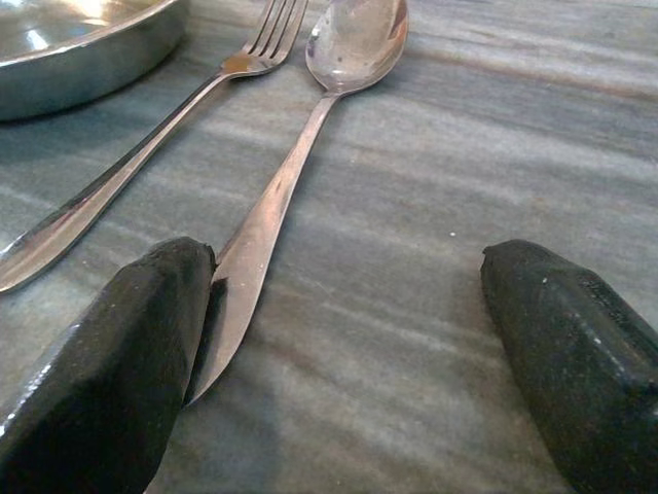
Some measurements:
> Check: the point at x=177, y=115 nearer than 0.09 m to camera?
no
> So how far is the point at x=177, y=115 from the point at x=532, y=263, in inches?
4.9 in
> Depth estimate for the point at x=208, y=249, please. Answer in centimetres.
9.5 cm or so.
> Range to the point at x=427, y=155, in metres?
Maybe 0.130 m.
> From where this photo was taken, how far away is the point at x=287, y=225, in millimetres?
Approximately 115 mm.
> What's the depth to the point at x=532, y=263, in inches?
Looks like 3.1 in.
